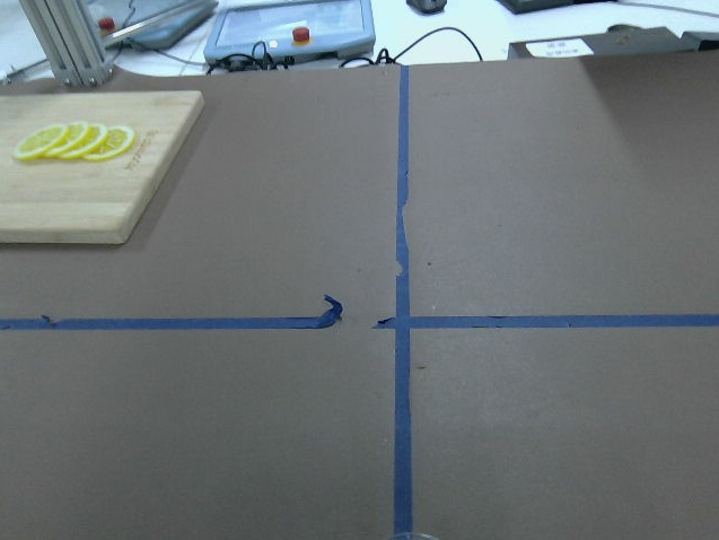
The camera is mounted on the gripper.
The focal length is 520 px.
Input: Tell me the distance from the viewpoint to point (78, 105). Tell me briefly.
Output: About 595 millimeters from the camera.
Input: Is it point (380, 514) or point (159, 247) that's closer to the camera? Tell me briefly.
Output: The nearer one is point (380, 514).
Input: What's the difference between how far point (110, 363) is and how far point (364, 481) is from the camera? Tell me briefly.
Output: 69 millimeters.
